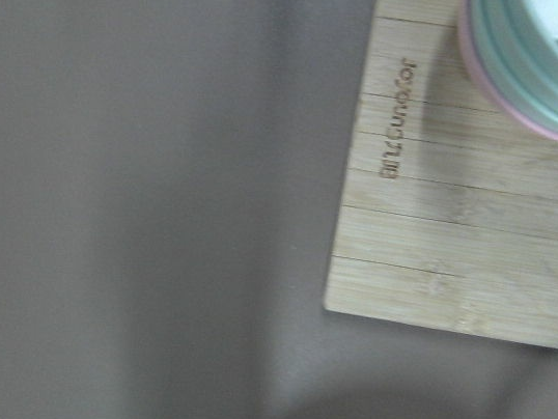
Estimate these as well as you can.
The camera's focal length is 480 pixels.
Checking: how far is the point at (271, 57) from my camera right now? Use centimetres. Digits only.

29.2

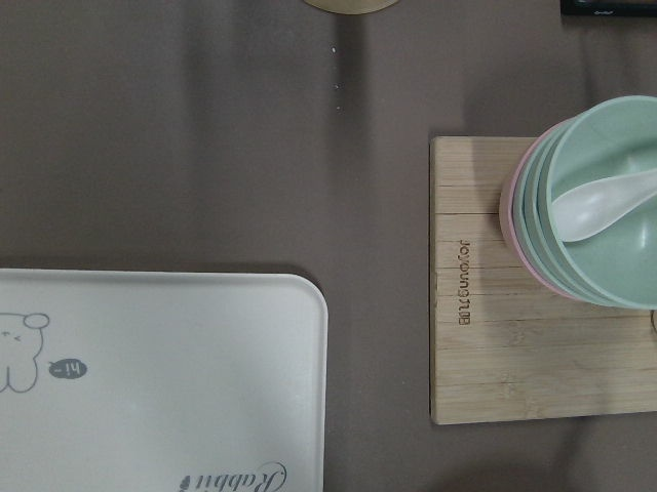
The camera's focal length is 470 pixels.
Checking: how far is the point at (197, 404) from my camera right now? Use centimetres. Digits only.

38.1

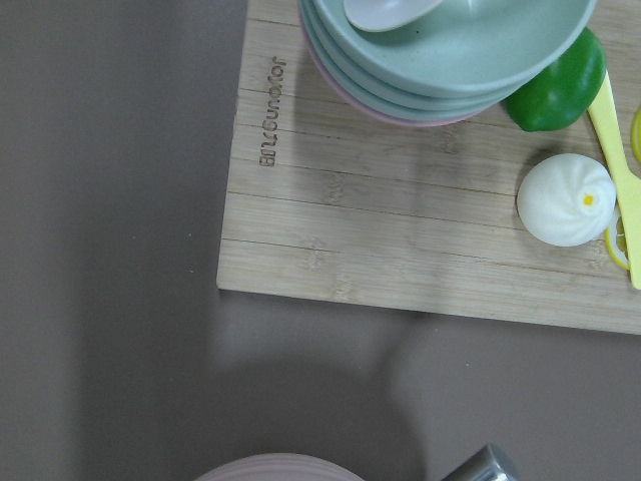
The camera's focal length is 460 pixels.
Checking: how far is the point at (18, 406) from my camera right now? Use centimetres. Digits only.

31.3

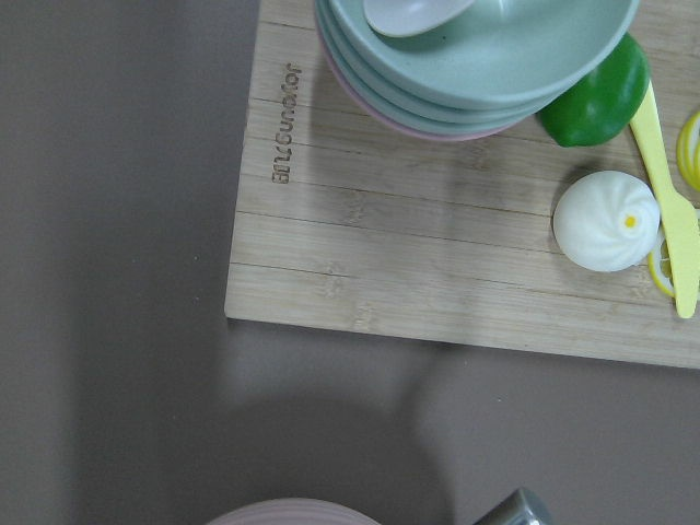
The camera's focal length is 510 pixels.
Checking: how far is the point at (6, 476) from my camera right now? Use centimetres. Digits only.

31.0

